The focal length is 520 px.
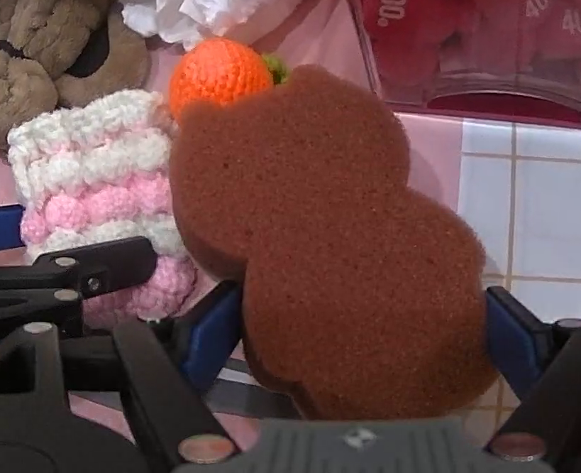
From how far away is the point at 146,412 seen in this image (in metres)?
0.07

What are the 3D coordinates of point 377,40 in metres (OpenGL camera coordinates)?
(0.030, 0.069, -0.177)

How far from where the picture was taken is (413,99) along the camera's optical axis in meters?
0.20

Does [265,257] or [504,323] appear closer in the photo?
[504,323]

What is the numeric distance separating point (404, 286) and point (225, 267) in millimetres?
46

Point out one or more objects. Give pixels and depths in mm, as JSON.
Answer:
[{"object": "brown sponge", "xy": [329, 217], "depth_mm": 132}]

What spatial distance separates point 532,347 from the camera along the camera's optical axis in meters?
0.10

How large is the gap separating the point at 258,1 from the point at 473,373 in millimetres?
159

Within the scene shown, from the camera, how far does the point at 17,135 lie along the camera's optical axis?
0.20 metres

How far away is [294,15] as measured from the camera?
0.24 metres

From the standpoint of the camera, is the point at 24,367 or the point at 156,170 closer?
the point at 24,367

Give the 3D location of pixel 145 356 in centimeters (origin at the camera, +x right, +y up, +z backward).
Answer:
(-2.4, -2.0, -8.6)

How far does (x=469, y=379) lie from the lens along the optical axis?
117mm

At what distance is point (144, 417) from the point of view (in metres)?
0.07

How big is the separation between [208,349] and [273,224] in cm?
3.8

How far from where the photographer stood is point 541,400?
0.221 feet

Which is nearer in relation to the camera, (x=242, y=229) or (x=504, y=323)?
(x=504, y=323)

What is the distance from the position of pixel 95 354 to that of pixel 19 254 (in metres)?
0.18
